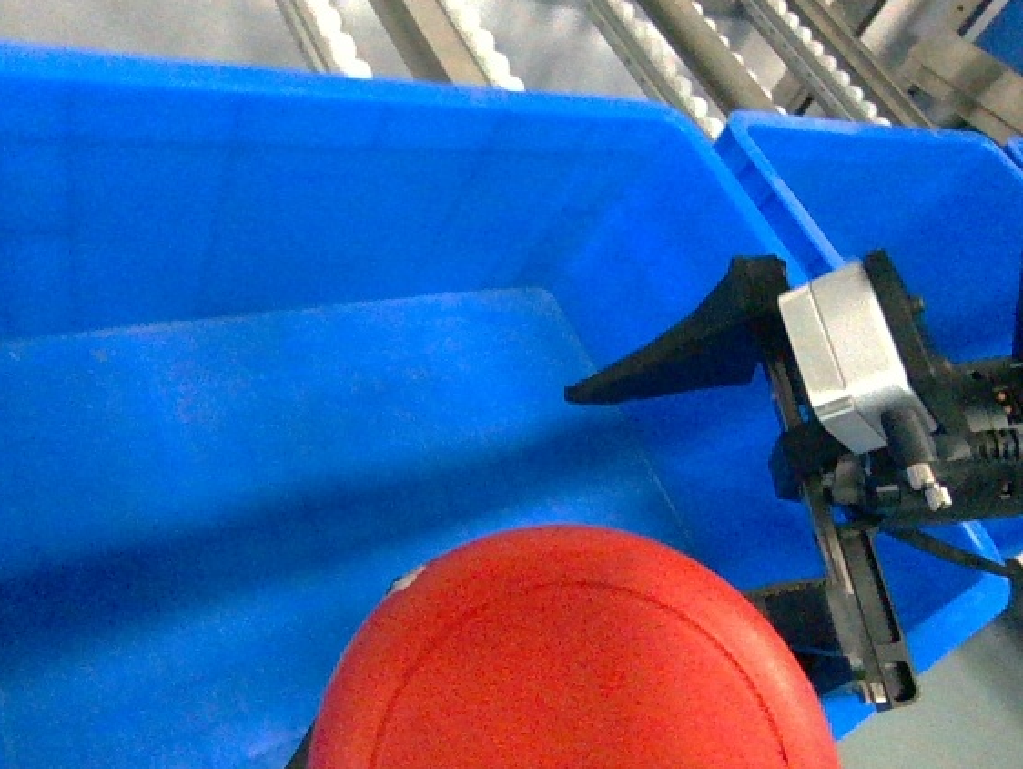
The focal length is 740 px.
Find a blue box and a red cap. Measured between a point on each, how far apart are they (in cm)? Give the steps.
Blue box: at (224, 341), depth ≈ 41.9 cm
Red cap: at (568, 695), depth ≈ 7.1 cm
Difference in the image plane ≈ 16.6 cm
Depth difference = 41.9 - 7.1 = 34.8 cm
Distance = √(difference in the image plane² + depth difference²) = √(16.6² + 34.8²) = 38.6 cm
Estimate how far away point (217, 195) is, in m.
0.34
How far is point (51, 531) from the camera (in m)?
0.34
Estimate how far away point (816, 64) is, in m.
0.88
